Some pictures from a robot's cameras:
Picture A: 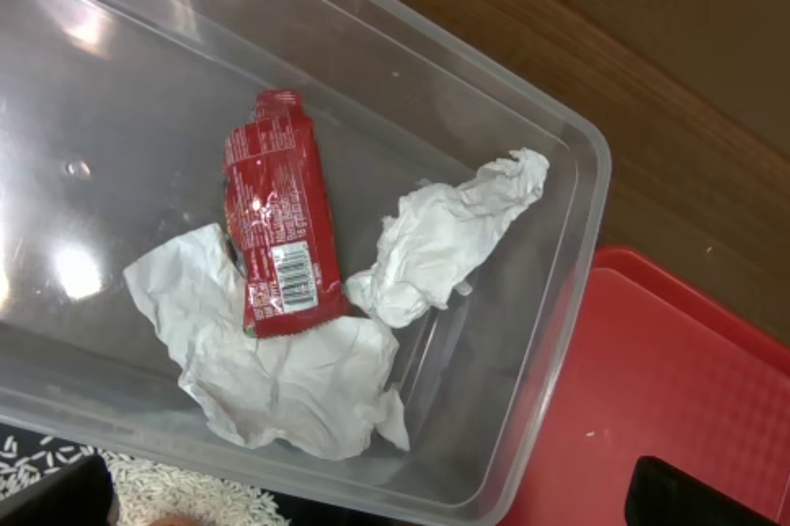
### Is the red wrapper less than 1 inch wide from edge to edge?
no

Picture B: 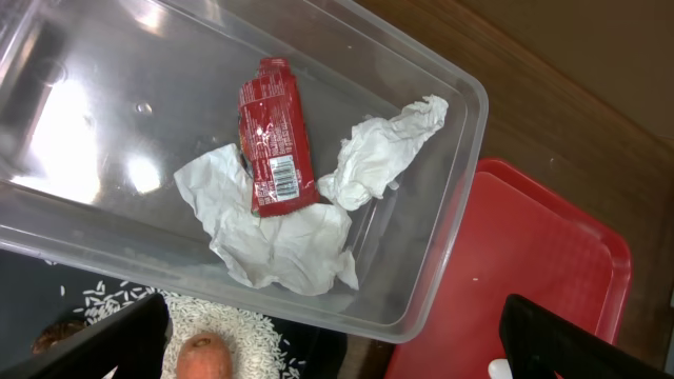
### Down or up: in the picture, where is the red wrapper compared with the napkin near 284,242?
up

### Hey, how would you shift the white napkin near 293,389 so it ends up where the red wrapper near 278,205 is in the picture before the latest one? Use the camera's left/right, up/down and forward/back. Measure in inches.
left by 0.2 inches, up by 3.5 inches, back by 0.4 inches

